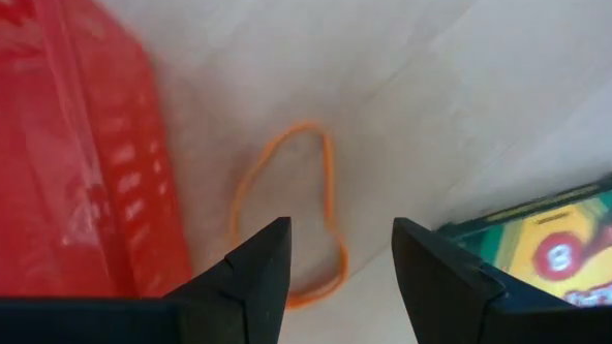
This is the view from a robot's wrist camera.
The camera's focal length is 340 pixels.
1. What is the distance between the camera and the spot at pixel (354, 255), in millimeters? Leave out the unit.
126
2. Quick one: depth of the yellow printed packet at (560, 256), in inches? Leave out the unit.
4.5
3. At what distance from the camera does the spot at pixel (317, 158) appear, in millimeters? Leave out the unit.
119
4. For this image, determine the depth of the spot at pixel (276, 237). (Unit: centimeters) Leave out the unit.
8.8
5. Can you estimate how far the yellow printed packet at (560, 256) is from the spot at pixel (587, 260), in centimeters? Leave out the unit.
1.0
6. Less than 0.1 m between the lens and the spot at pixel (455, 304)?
yes
